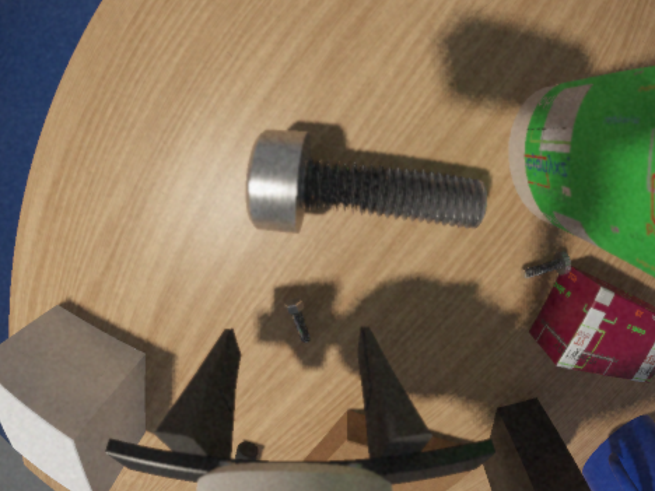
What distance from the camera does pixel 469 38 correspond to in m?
0.12

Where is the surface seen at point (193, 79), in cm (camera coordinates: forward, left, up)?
(12.7, 6.0, 7.5)

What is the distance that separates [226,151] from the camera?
0.449ft

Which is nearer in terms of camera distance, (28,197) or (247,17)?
(247,17)

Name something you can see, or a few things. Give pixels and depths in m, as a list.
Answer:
- box [67,399]: 0.117 m
- bolt [298,316]: 0.152 m

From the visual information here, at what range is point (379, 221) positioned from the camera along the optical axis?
0.467 ft

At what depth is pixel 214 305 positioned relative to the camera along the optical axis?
16.0 cm

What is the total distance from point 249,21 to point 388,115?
7.4cm

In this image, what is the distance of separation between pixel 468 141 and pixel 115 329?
0.22 metres

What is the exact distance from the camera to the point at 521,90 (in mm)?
120

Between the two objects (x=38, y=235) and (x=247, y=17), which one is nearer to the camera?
(x=247, y=17)

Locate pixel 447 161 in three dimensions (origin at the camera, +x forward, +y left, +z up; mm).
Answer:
(133, -52, 36)

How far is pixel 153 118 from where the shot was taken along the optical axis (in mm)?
133

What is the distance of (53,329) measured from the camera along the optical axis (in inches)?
5.93

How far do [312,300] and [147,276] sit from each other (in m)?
0.09

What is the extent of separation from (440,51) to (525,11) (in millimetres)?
53

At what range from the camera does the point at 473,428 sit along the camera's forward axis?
17.9 cm

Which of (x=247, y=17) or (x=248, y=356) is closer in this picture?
(x=247, y=17)
